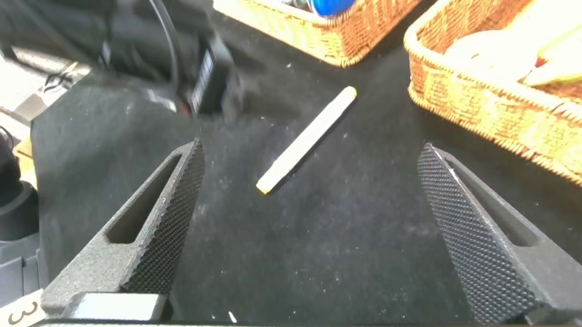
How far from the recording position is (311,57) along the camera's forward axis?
404mm

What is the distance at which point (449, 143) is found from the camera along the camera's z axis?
0.874 ft

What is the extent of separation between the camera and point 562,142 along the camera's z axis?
0.663ft

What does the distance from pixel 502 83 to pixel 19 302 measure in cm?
61.7

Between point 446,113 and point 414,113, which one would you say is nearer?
point 446,113

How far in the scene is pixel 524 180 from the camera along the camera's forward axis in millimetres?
227

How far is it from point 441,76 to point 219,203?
0.255 m

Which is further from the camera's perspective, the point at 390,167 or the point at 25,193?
the point at 25,193

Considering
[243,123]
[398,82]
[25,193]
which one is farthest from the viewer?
[25,193]

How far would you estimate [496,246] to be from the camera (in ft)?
0.252

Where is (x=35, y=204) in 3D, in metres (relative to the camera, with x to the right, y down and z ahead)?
(-0.419, 0.063, 0.482)

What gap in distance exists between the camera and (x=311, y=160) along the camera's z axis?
317mm

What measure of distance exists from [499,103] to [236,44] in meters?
0.405

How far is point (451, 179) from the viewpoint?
0.332ft

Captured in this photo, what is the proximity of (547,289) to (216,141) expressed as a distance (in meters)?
0.366

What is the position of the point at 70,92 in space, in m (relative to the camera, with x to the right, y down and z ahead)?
(-0.497, -0.170, 0.666)

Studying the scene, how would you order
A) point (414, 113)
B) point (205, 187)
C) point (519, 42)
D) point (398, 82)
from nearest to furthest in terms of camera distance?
point (519, 42) → point (414, 113) → point (398, 82) → point (205, 187)

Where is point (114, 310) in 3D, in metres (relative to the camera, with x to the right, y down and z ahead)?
(-0.042, 0.034, 0.069)

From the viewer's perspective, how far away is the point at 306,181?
0.307 metres

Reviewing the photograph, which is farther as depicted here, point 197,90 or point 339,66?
point 339,66

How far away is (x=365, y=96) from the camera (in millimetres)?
332

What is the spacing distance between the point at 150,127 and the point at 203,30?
29.5 centimetres

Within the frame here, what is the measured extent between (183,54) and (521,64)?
26.1 cm
